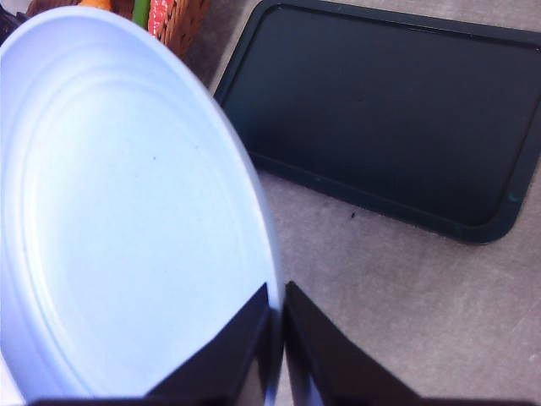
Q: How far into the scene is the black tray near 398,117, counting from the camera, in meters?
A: About 0.302 m
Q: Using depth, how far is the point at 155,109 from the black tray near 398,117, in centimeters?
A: About 22.0 cm
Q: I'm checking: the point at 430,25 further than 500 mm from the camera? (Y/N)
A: N
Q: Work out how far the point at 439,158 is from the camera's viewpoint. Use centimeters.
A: About 28.4 cm
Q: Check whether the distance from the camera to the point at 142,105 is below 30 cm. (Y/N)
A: Y
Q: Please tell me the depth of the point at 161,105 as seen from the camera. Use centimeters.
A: About 13.3 cm
